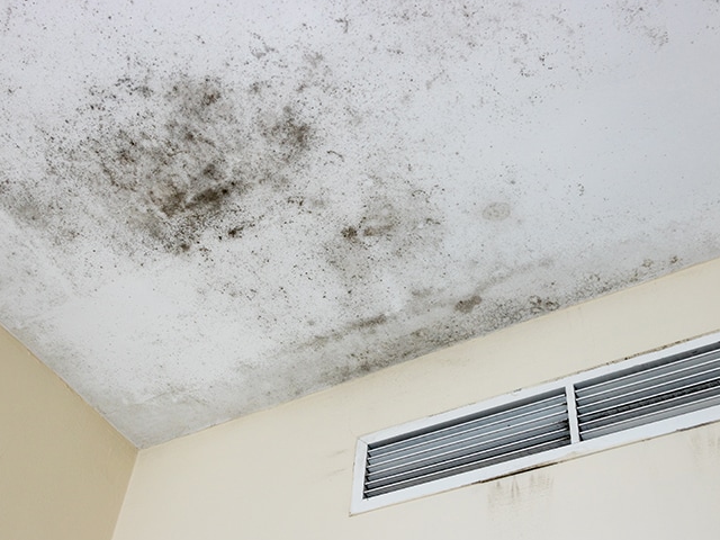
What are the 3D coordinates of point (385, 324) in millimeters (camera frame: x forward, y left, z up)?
(2868, -84, -182)

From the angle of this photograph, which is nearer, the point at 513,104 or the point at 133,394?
the point at 513,104

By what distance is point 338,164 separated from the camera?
2.50 m

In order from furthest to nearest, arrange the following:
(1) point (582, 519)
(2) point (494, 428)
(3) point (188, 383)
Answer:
(3) point (188, 383), (2) point (494, 428), (1) point (582, 519)

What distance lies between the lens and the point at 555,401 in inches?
101

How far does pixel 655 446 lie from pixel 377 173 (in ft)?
3.50

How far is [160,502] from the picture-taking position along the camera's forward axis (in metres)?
3.14

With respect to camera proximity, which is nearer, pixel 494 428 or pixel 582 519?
pixel 582 519

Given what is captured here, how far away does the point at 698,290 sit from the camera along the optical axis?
256 centimetres

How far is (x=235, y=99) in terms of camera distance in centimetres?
240

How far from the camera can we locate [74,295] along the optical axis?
9.46 feet

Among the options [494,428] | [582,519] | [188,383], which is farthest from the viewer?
[188,383]

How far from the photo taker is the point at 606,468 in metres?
2.28

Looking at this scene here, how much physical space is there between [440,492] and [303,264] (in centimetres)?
81

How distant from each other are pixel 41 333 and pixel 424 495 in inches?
57.8

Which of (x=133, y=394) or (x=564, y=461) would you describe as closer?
(x=564, y=461)

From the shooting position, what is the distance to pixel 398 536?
2.49 metres

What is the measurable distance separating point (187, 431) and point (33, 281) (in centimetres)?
84

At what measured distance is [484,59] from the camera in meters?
2.29

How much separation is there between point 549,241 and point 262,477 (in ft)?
4.14

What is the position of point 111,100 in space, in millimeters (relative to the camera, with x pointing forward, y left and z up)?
(2427, 700, 478)

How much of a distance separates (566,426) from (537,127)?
85 cm

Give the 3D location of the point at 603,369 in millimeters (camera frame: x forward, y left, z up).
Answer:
(2526, -714, -292)
